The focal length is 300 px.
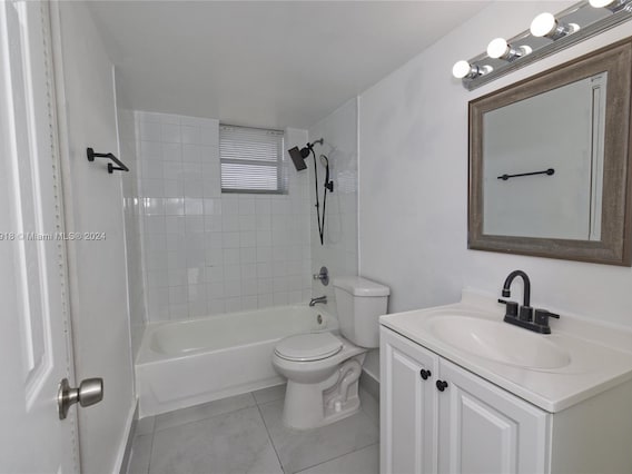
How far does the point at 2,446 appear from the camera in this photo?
335 millimetres

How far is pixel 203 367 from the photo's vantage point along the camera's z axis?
2103mm

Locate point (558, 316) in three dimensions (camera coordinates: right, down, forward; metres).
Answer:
(0.88, 0.29, 1.08)

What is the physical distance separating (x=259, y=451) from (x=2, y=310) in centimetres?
174

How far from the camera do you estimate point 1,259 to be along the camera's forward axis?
368mm

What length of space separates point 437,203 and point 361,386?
5.00 ft

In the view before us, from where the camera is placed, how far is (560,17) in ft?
3.34

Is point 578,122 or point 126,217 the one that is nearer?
point 578,122

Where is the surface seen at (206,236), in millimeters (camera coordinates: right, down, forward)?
(-1027, -4, 2829)

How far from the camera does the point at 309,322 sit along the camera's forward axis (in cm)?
305

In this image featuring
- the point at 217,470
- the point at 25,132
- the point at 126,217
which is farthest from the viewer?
the point at 126,217

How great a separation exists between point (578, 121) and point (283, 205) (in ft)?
7.96

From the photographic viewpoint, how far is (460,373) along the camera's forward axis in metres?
0.93

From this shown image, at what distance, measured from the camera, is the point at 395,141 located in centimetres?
188

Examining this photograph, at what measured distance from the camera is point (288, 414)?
193 centimetres

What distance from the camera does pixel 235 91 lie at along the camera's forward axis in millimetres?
2154

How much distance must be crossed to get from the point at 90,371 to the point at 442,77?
80.9 inches

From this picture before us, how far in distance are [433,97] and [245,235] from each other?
80.5 inches

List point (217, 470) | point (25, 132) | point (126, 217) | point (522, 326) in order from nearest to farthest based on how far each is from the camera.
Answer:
point (25, 132) → point (522, 326) → point (217, 470) → point (126, 217)

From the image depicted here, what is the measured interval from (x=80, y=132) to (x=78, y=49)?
333 mm

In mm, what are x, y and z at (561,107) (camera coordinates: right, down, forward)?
(893, -471, 1080)

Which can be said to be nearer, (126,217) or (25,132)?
(25,132)
